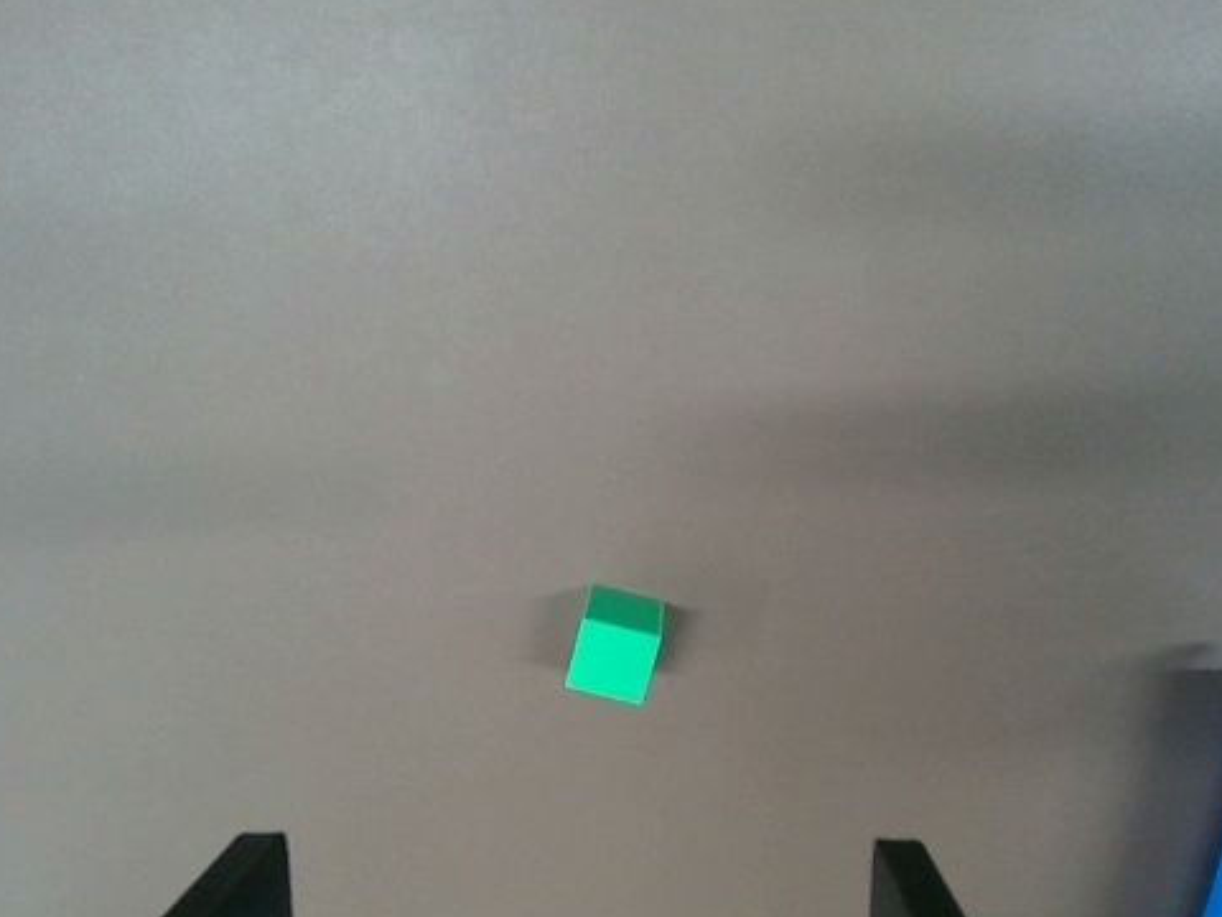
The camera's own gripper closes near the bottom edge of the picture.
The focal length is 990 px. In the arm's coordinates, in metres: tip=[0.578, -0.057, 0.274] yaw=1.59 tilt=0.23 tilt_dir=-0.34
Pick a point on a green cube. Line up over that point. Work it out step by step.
Green cube: pixel (622, 630)
Going straight down, the gripper lands at: (672, 479)
Offset right in the picture ~ -0.020 m
Offset up in the picture ~ -0.059 m
Picture right, in the arm's axes = (cos(yaw), sin(yaw)) = (cos(1.59), sin(1.59)) = (-0.019, 1.000)
Picture up, in the arm's axes = (-sin(yaw), cos(yaw)) = (-1.000, -0.019)
Move = offset right * picture right + offset up * picture up = -0.020 * (-0.019, 1.000) + (-0.059) * (-1.000, -0.019) = (0.059, -0.019) m
New position = tip + move = (0.578, -0.057) + (0.059, -0.019) = (0.637, -0.076) m
Distance to move = sqrt(0.059**2 + (-0.019)**2) = 0.062 m
Lined up before moving (within 0.02 m)? 0.062 >= 0.02, so no
